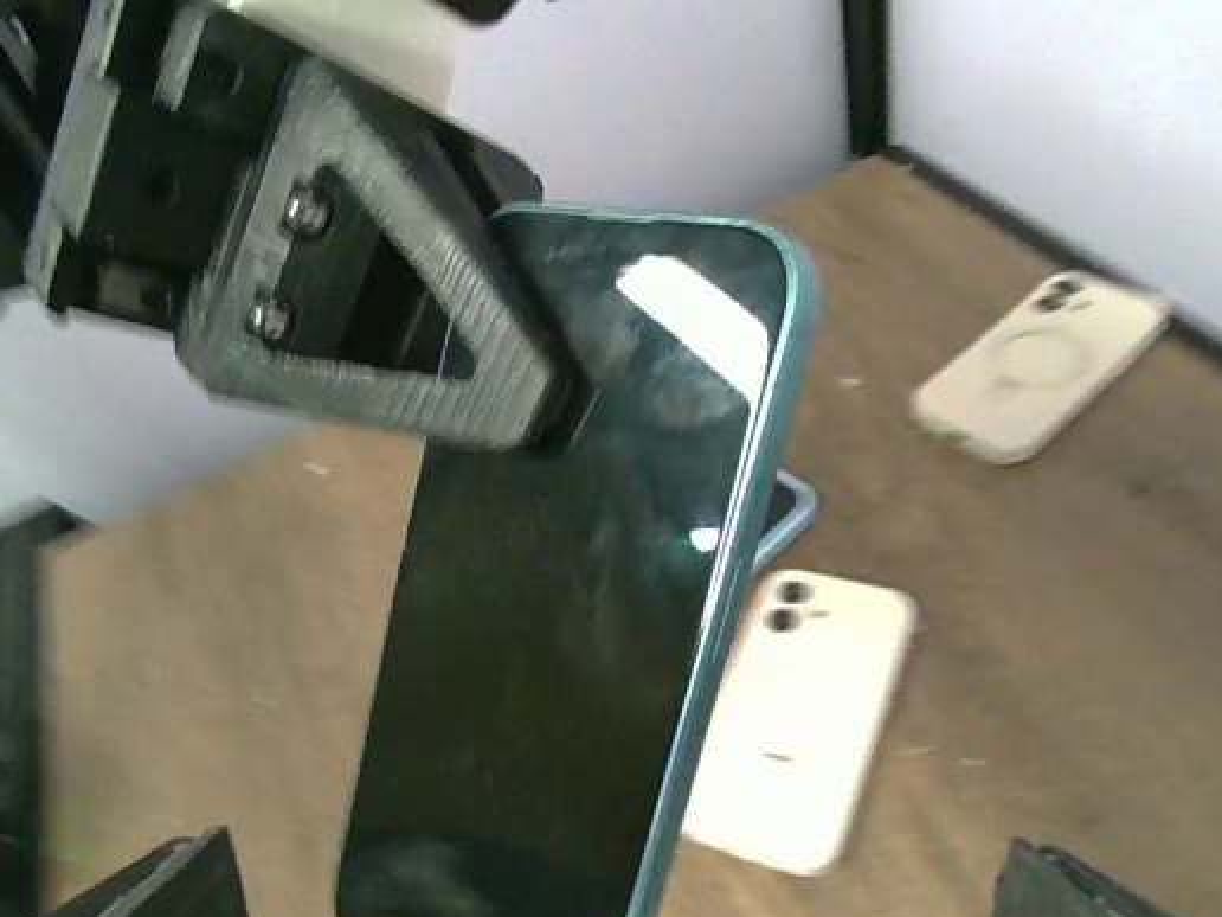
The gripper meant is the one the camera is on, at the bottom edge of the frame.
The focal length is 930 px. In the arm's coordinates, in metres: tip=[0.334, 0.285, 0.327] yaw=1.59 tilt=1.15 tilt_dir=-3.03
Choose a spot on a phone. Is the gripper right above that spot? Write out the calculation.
Phone: pixel (574, 569)
Going straight down, the gripper lands: below the picture
Error right in the picture ≈ -0.014 m
Error up in the picture ≈ 0.062 m
Picture right, in the arm's axes = (cos(yaw), sin(yaw)) = (cos(1.59), sin(1.59)) = (-0.019, 1.000)
Picture up, in the arm's axes = (-sin(yaw), cos(yaw)) = (-1.000, -0.019)
Move = error right · picture right + error up · picture up = -0.014 · (-0.019, 1.000) + 0.062 · (-1.000, -0.019) = (-0.062, -0.015) m
Target = tip + move = (0.334, 0.285) + (-0.062, -0.015) = (0.272, 0.270) m
Distance to move = √((-0.062)² + (-0.015)²) = 0.064 m
Lined up (within 0.02 m)? 0.064 ≥ 0.02, so no
